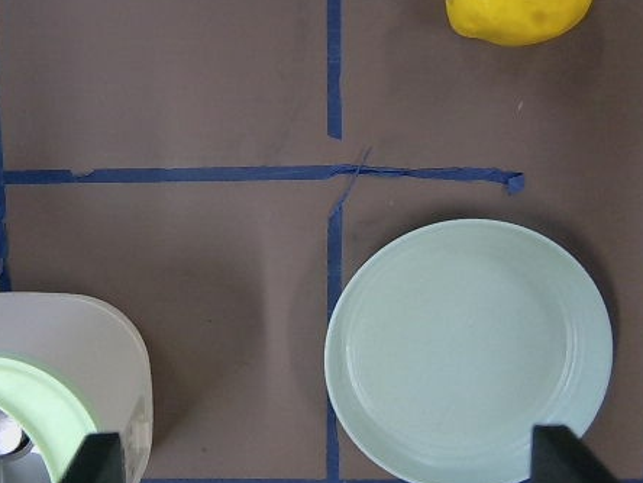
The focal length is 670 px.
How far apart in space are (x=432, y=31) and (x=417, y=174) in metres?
0.10

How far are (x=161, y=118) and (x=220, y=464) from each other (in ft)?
0.87

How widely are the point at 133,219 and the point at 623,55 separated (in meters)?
0.36

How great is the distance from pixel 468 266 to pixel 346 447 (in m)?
0.17

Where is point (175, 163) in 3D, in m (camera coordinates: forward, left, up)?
(0.471, 0.104, 0.056)

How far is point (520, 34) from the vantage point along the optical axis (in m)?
0.42

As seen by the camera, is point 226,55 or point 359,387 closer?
point 226,55

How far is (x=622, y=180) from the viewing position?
0.48 meters

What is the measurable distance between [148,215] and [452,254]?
21.9cm

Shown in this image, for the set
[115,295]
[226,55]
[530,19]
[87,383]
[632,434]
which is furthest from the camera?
[632,434]

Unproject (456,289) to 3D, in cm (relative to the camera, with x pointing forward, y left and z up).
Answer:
(48.8, -9.6, -3.4)

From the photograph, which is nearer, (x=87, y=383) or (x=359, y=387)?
(x=87, y=383)

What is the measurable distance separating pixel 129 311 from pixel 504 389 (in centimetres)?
28.1

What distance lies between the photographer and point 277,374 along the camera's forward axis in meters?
0.51

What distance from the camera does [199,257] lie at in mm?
486

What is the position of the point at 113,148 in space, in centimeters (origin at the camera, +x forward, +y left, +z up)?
(46.8, 14.9, 6.6)

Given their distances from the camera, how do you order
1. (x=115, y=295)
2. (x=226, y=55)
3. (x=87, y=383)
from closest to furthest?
(x=87, y=383) < (x=226, y=55) < (x=115, y=295)

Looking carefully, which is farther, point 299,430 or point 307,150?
point 299,430

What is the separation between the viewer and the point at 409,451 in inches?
19.95

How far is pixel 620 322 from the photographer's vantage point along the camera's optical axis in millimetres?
505

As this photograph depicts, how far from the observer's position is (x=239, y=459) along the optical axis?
52.0 centimetres

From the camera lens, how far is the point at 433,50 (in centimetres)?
45.9

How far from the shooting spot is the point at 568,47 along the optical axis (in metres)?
0.46
